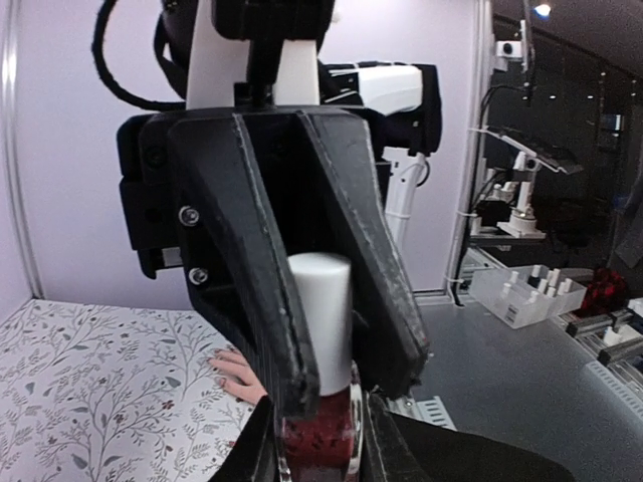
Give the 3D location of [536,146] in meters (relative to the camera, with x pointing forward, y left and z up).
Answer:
(0.565, -0.428, 0.178)

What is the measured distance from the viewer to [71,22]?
19.22 inches

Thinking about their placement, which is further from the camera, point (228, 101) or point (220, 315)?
point (228, 101)

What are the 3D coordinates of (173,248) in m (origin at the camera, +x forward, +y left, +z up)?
(0.129, 0.058, -0.005)

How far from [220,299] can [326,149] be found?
5.5cm

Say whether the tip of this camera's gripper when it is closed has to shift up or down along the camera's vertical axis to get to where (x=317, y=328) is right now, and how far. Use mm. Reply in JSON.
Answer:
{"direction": "up", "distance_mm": 34}

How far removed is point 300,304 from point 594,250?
3812 millimetres

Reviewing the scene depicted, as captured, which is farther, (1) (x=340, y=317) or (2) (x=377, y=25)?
(2) (x=377, y=25)

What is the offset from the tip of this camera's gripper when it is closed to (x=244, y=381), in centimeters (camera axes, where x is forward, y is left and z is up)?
(35.9, 10.6, -15.5)

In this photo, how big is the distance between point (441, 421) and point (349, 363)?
43.8 cm

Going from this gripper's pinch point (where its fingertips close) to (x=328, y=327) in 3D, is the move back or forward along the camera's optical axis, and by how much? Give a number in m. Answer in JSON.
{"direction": "back", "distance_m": 0.027}

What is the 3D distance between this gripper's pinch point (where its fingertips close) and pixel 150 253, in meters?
0.09

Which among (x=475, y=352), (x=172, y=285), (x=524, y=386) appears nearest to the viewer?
(x=524, y=386)

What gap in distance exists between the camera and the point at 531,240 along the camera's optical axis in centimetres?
113.9

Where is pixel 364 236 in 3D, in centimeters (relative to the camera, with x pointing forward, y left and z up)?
(7.2, -1.0, 0.0)

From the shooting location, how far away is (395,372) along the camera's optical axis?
0.200 ft

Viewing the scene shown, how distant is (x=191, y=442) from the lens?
14.06 inches

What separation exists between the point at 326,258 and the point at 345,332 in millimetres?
16

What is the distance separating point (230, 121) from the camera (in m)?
0.09

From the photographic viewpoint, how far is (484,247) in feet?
3.73

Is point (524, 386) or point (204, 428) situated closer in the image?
point (204, 428)

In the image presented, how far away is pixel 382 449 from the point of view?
6.2cm

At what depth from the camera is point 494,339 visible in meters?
0.59

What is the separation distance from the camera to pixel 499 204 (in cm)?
120.9

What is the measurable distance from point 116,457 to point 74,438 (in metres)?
0.07

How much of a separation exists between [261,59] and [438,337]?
612 mm

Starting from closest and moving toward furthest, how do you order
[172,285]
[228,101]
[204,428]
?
[228,101] < [204,428] < [172,285]
